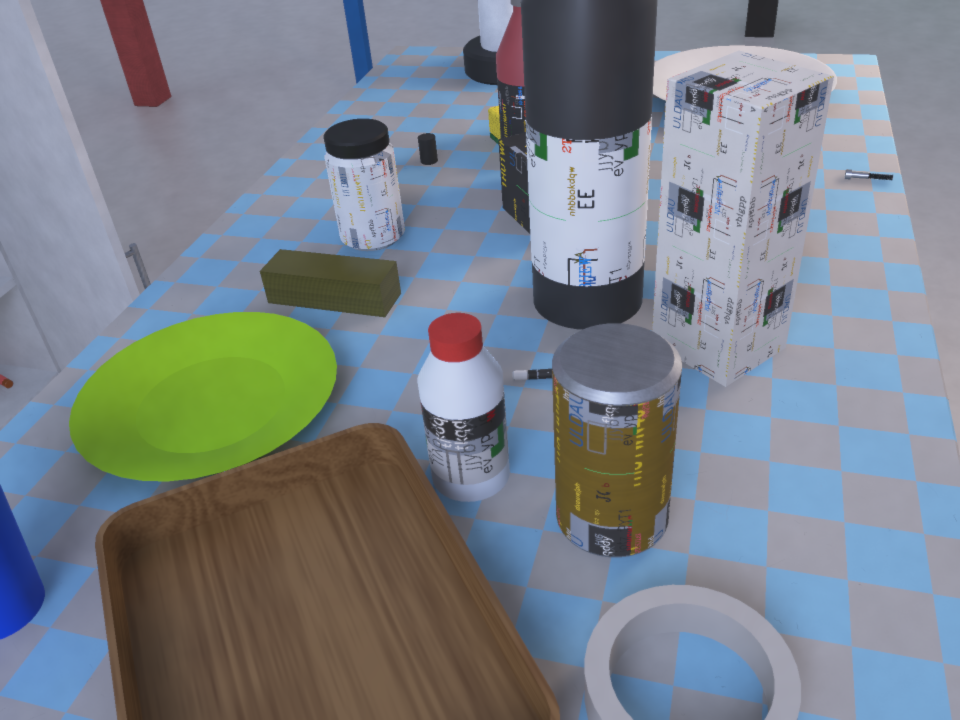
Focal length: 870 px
> In this picture, how far from the camera is the jar at <364, 184>?
[A] 743 mm
[B] 1261 mm
[A] 743 mm
> does the bottle at <463, 411> sit further than 1000 mm away from the lens
[A] No
[B] Yes
[A] No
> Okay, how far behind the can at <614, 437> does the box at <735, 208> sit?
[A] 94 mm
[B] 912 mm
[C] 200 mm
[D] 427 mm
[A] 94 mm
